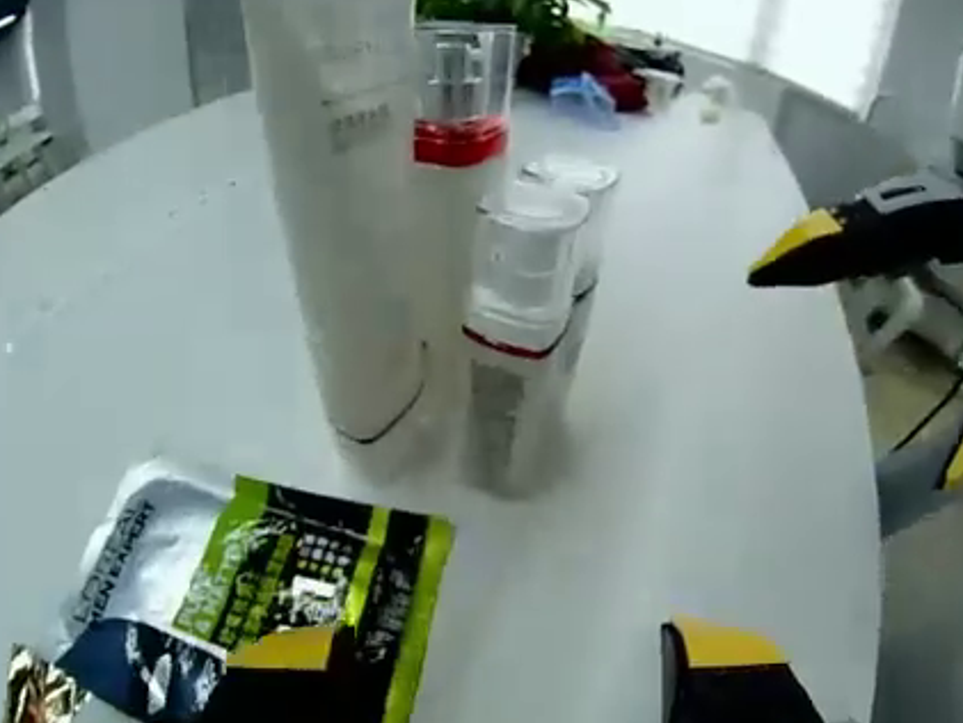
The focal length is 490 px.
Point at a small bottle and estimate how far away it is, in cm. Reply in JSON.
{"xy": [520, 305], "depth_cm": 12.9}
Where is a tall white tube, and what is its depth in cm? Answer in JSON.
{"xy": [346, 264], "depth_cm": 11.9}
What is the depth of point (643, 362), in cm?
26.6
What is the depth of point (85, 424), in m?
0.198
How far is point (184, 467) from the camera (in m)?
0.190
